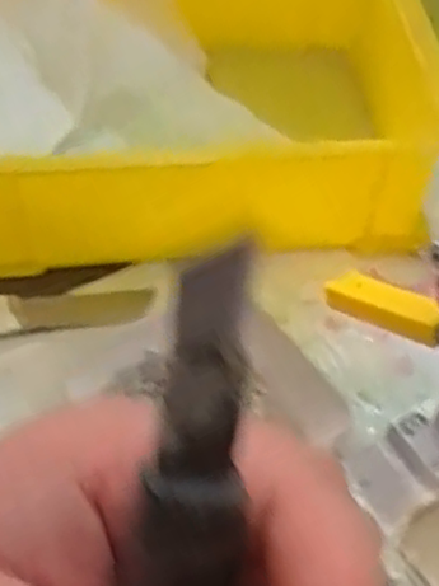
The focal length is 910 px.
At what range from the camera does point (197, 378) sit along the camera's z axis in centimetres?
10.4

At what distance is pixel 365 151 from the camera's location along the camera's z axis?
0.410m

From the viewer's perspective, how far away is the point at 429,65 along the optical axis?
1.407 ft

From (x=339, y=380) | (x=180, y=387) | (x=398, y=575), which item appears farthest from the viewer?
(x=339, y=380)

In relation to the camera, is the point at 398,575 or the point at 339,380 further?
the point at 339,380

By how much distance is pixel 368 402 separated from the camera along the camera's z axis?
1.335 ft

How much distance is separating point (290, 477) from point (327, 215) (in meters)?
0.313

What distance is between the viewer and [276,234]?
0.445 m

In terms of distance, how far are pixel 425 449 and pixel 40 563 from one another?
0.803 feet

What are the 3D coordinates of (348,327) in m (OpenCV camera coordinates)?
(0.062, 0.017, 0.435)

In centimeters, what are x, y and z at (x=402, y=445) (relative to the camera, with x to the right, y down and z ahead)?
(7.4, 6.2, 36.1)

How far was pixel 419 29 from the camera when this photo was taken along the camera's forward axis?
44.0 cm

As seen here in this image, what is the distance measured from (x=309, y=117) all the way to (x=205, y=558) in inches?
17.51

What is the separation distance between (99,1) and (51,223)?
0.161m

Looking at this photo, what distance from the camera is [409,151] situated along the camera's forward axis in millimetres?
421

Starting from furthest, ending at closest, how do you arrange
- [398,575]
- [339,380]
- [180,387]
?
[339,380], [398,575], [180,387]

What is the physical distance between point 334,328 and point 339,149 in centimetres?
8.5

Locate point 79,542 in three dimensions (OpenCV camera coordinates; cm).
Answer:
(-2.2, 3.9, 14.2)

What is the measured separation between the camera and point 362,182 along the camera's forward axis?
425mm

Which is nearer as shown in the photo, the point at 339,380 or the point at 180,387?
the point at 180,387

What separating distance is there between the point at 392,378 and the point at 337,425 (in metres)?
0.050

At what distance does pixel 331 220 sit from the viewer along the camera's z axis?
0.444 meters
